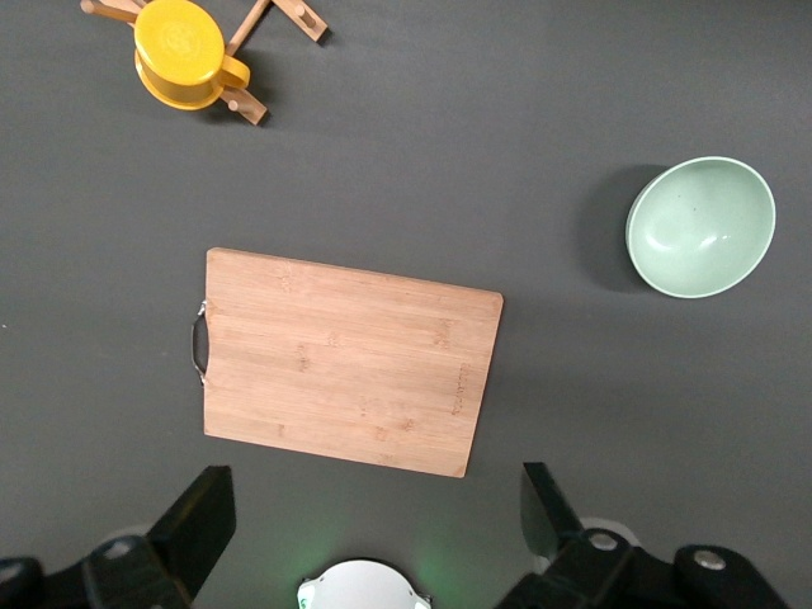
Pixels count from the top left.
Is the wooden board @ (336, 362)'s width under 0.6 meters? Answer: Yes.
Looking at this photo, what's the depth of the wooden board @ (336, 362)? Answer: Maybe 57.2 centimeters.
